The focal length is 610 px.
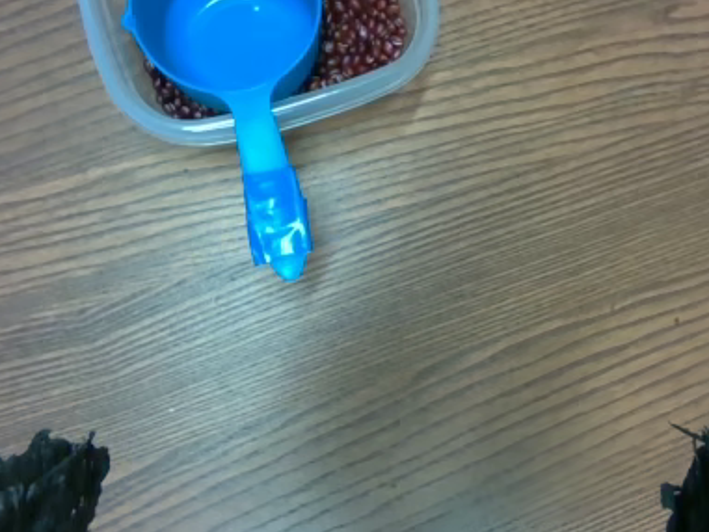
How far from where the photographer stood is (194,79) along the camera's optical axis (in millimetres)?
318

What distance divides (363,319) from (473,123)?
0.442 feet

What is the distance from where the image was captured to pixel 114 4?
28.8 cm

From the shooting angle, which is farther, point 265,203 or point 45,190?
point 45,190

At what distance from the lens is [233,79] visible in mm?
322

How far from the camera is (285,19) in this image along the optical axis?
1.055 ft

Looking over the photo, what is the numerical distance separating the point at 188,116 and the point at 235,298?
0.10 meters

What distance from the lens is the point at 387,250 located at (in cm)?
35.6

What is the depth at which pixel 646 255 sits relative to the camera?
365 mm

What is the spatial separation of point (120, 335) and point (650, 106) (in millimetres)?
347

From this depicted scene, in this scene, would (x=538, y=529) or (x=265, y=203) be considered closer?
(x=265, y=203)

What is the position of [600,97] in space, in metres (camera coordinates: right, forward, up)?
(0.154, 0.365, 0.105)

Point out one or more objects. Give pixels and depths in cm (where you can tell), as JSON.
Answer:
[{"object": "clear plastic tub", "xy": [103, 38]}, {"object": "small blue scoop", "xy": [231, 10], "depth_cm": 32.4}]

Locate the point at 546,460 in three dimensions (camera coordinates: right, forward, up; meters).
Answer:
(0.116, 0.359, -0.118)

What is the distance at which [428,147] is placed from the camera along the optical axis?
358 mm

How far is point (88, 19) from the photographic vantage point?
27.6cm

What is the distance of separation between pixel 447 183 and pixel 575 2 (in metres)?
0.14
